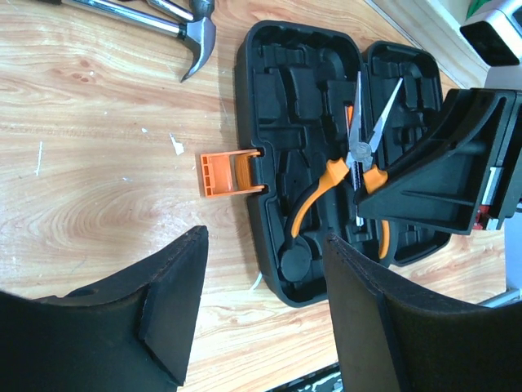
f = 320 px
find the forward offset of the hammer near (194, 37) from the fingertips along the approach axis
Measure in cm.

17.3

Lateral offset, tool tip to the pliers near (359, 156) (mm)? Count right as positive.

71

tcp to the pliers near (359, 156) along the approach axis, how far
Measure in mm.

105

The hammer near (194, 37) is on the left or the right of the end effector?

left

